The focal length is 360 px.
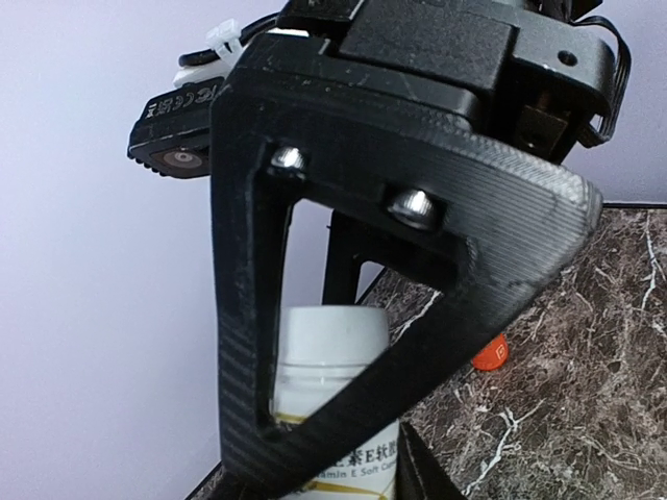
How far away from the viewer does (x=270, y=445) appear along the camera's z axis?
0.061 m

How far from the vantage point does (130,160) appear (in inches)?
18.30

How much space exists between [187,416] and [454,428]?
42.4 centimetres

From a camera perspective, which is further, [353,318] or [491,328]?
[353,318]

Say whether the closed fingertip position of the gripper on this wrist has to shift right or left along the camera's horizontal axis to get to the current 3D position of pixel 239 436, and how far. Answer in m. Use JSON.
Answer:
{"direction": "left", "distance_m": 0.020}

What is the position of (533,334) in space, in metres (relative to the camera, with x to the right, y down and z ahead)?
(0.274, 0.109, 0.408)

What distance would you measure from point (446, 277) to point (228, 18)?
622 mm

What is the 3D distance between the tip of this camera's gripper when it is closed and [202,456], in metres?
0.592

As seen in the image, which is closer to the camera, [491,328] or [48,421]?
[491,328]

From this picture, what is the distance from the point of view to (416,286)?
2.044ft

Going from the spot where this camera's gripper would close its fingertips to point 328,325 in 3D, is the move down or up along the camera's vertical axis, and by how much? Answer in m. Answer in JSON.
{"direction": "up", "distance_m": 0.037}

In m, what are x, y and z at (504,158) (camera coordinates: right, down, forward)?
(0.023, -0.012, 0.041)

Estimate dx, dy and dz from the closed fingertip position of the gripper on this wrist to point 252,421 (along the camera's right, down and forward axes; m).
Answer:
(-0.016, -0.021, -0.030)

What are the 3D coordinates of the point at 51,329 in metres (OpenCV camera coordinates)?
(-0.398, 0.114, 0.408)

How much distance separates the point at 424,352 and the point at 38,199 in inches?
21.56

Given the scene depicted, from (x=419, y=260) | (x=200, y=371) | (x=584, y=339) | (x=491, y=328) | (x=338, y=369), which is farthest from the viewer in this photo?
(x=200, y=371)

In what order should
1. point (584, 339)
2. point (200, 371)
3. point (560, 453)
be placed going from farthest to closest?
1. point (200, 371)
2. point (584, 339)
3. point (560, 453)

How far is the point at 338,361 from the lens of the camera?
77 millimetres

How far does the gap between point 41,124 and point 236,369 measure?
54.3 cm

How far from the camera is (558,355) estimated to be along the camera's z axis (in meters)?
0.363

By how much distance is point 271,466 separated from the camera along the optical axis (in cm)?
6.1

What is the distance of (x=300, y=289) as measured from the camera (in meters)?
0.642

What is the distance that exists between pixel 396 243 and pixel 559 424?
1.134ft

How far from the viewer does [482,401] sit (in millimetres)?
385

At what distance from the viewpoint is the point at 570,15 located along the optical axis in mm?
73

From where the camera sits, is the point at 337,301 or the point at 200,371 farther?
the point at 200,371
